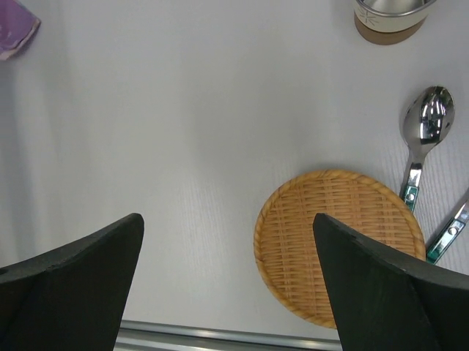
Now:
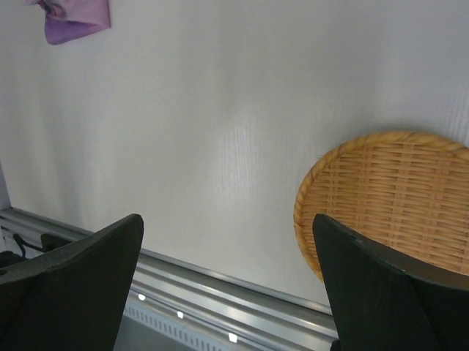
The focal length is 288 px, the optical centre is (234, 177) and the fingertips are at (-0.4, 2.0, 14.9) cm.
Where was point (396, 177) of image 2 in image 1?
[325, 206]
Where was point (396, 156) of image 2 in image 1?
[320, 189]
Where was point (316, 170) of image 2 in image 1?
[265, 211]
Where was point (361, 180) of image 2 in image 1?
[301, 213]
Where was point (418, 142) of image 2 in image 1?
[332, 176]
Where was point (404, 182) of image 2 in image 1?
[332, 209]
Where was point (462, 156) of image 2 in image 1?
[363, 182]
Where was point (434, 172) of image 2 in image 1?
[350, 197]
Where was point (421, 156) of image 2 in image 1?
[337, 186]
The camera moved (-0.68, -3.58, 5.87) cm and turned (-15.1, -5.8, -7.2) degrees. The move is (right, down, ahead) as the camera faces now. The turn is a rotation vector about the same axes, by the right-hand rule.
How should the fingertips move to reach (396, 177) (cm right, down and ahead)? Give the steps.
Match in image 1: (325, 206)
Lens distortion: small
Without the rotation = (325, 206) rotated by (15.1, 5.8, 7.2) degrees = (359, 143)
Disparity in x = 359 - 396 = -37 px
Pixels from centre = 359 - 234 = 125 px
Depth = (focal length * move right - pixels from centre * move ahead) / disparity = (288 * (-0.68) - 125 * 5.87) / (-37) = (-195.84 - 733.75) / (-37) = -929.59 / (-37) = 25.1 cm
Right of the camera ~ 14.3 cm
Down from the camera ~ -0.1 cm
Offset = (right, down, depth) - fingertips = (14.3, -0.1, 25.1) - (-0.4, 2.0, 14.9) = (14.7, -2.1, 10.2) cm
If I closed now, would that point be between the fingertips? no
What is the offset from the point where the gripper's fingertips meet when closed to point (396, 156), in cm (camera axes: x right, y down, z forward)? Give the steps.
Match in image 1: (320, 189)
Lens distortion: small
Without the rotation = (320, 189) rotated by (15.1, 5.8, 7.2) degrees = (358, 125)
Disparity in x = 358 - 396 = -38 px
Pixels from centre = 358 - 234 = 124 px
Depth = (focal length * move right - pixels from centre * move ahead) / disparity = (288 * (-0.68) - 124 * 5.87) / (-38) = (-195.84 - 727.88) / (-38) = -923.72 / (-38) = 24.3 cm
Right of the camera ~ 13.8 cm
Down from the camera ~ -1.9 cm
Offset = (right, down, depth) - fingertips = (13.8, -1.9, 24.3) - (-0.4, 2.0, 14.9) = (14.2, -3.9, 9.4) cm
If I closed now, would that point be between the fingertips? no
